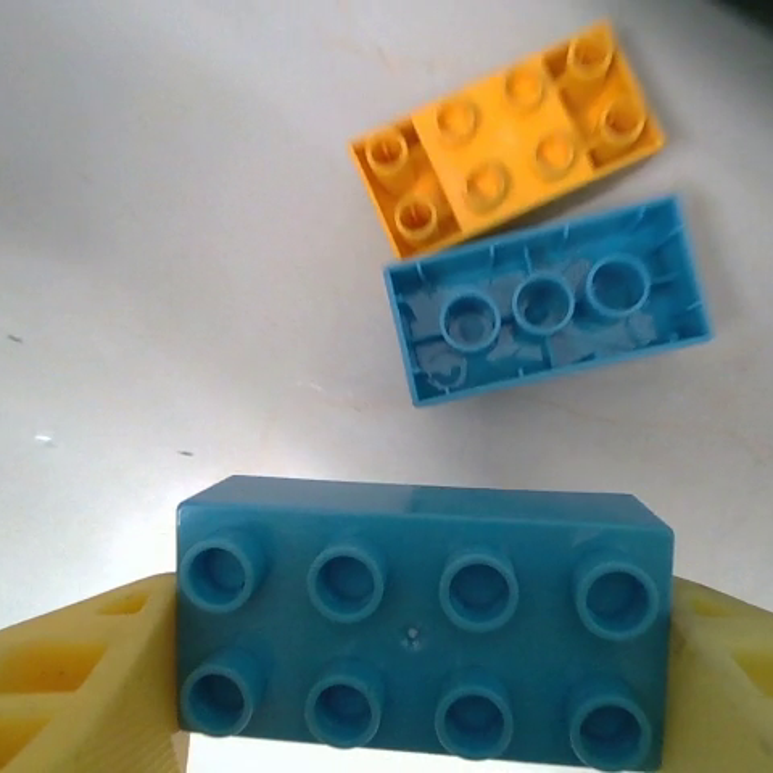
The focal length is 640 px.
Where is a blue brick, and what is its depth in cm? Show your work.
Pixel: (474, 624)
Edge pixels: (180, 611), (667, 634)
Size in the image = √((667 − 180)² + (634 − 611)²) = 488 px
Real size ≈ 6.3 cm
Distance = focal length × real size / size in the image = 640 × 6.3 / 488 = 8.3 cm
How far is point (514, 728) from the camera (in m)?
0.078
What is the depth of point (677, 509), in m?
0.152
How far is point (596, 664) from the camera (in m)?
0.077
